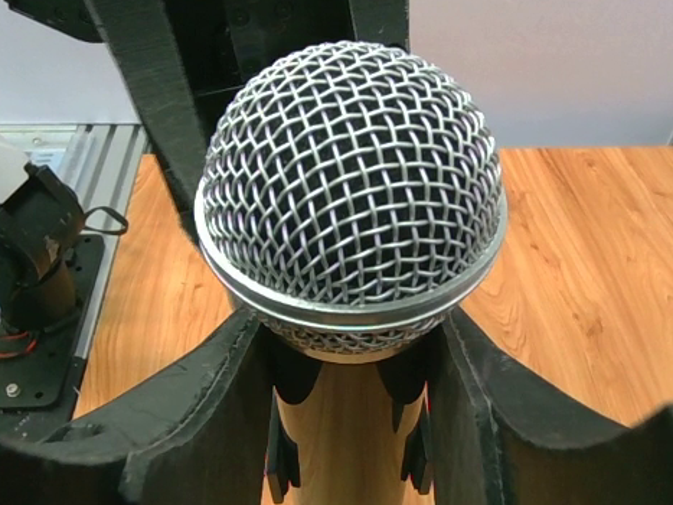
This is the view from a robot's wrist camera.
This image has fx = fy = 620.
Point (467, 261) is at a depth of 9.0cm.
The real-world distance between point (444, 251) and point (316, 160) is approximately 2.2cm.
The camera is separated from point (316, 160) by 8.8cm.
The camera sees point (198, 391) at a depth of 8.9cm.
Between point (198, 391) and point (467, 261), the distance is 4.3cm.
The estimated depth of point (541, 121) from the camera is 81.0cm.
